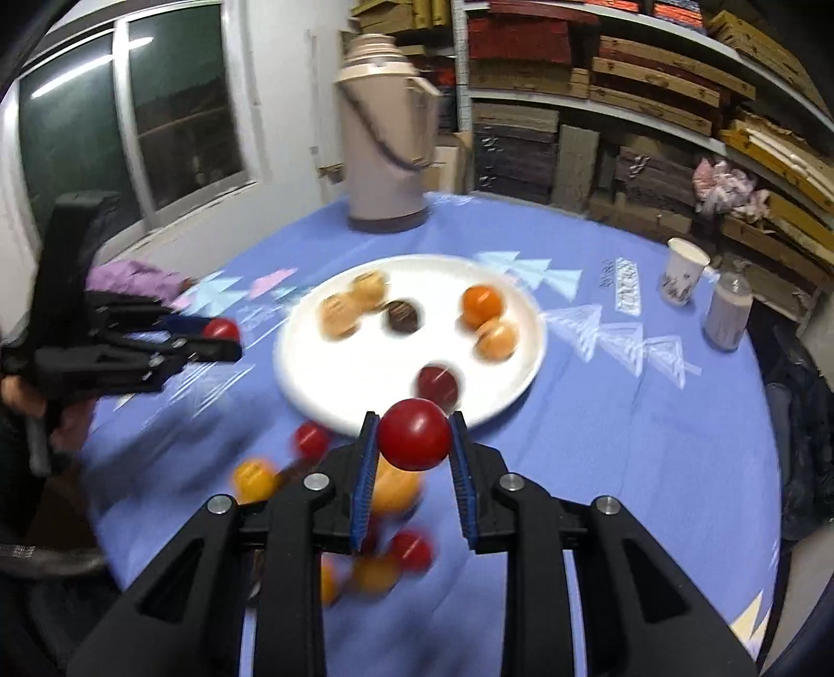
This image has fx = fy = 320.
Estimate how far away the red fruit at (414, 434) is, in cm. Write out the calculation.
Physical size: about 2.6 cm
Edge pixels: (414, 398), (414, 471)
Apparent size = 471 - 398 = 73 px
Depth = focal length * physical size / apparent size = 320 * 2.6 / 73 = 11.4 cm
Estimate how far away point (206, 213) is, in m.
1.10
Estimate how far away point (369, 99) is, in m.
0.41
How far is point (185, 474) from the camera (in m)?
0.22
